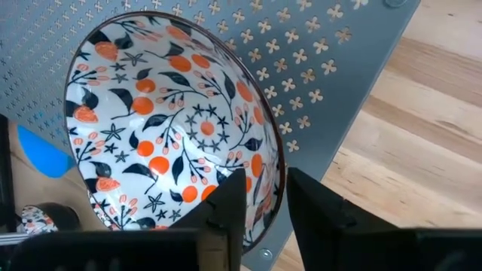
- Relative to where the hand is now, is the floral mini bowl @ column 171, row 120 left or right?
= left
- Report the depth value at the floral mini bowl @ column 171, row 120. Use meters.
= 0.150
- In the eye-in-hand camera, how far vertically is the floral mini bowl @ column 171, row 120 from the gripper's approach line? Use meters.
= up by 0.012
